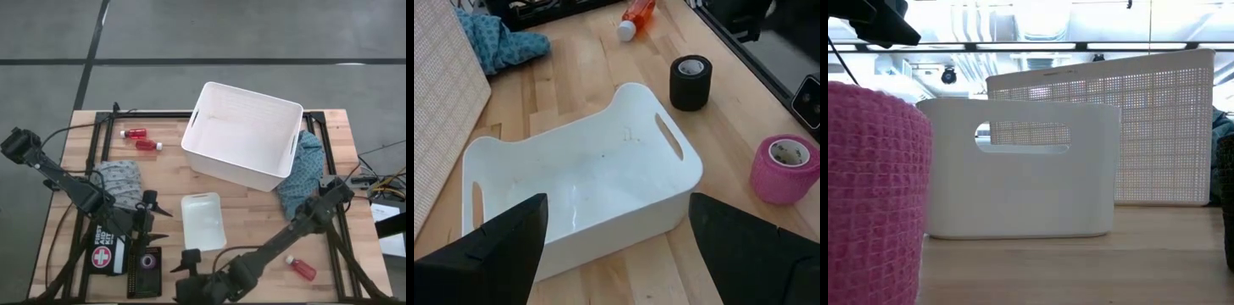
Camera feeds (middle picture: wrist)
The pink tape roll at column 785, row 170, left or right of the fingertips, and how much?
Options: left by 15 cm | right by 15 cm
right by 15 cm
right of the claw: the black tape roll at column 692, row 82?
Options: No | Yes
Yes
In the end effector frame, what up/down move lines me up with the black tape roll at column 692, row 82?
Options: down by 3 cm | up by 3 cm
up by 3 cm
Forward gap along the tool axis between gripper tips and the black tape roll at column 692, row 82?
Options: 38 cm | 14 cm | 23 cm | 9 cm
23 cm
